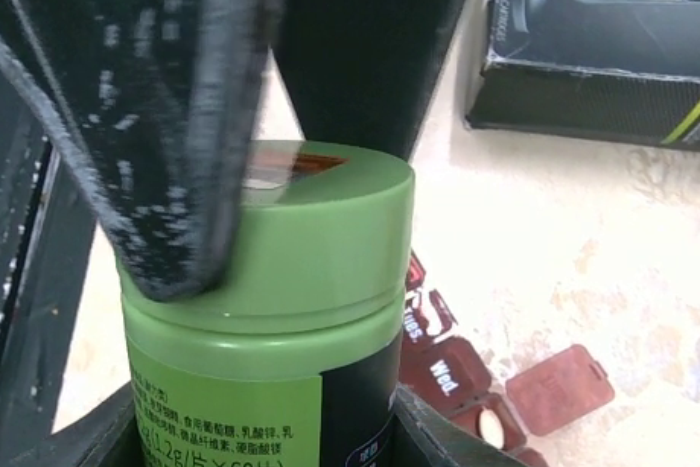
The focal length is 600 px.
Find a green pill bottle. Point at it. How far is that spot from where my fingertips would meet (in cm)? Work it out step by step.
Where the fingertips would meet: pixel (268, 385), depth ≈ 14.9 cm
Green pill bottle: pixel (267, 373), depth ≈ 8.6 cm
Forward = object depth − fingertip depth = 8.6 − 14.9 = -6.3 cm
Right of the fingertips ≈ 0.0 cm
Down from the fingertips ≈ -0.9 cm
Straight-line distance = √(forward² + right² + down²) = √((-6.3)² + 0.0² + (-0.9)²) = 6.4 cm
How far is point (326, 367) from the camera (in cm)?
8.8
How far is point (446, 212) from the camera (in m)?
0.316
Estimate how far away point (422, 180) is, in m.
0.322
